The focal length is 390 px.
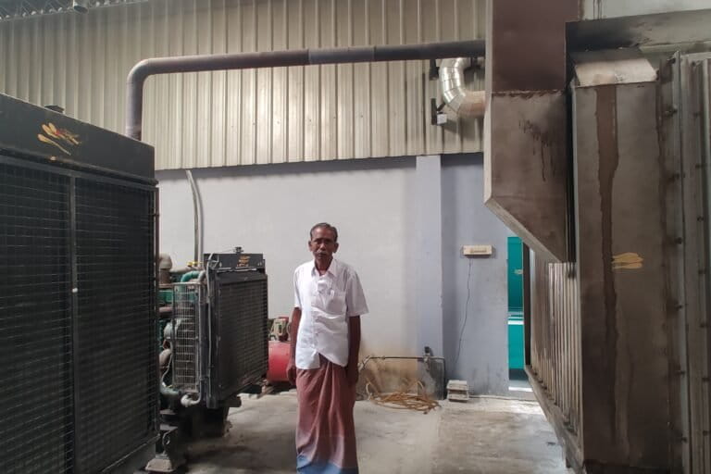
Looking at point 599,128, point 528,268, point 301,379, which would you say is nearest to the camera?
point 599,128

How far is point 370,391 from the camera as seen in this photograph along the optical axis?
5.39 m

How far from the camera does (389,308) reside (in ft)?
18.1

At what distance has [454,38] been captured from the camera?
5375 mm

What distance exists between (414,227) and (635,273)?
3.82 m

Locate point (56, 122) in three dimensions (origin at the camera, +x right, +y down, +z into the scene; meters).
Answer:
(-1.34, -0.51, 1.76)

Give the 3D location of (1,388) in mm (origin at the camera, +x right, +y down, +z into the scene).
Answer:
(-1368, 585, 1523)

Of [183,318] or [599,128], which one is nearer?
[599,128]

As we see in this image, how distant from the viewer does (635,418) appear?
1.69 m

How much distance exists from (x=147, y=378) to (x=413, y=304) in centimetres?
371

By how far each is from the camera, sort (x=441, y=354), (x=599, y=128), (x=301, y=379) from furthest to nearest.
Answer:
(x=441, y=354) → (x=301, y=379) → (x=599, y=128)

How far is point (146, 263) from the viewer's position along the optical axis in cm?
235

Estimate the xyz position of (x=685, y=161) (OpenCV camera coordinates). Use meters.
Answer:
(1.40, -0.32, 1.67)

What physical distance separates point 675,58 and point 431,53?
2.48 meters

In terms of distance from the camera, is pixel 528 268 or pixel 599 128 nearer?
pixel 599 128

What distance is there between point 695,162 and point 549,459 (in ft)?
9.54

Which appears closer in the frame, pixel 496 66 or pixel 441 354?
pixel 496 66

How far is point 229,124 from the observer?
20.0 ft

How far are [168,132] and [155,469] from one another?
489cm

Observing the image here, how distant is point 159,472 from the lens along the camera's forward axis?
10.8 feet

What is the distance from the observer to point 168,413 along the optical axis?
3.45 m

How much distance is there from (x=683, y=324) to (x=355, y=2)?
5.58 meters

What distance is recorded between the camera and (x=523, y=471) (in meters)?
3.26
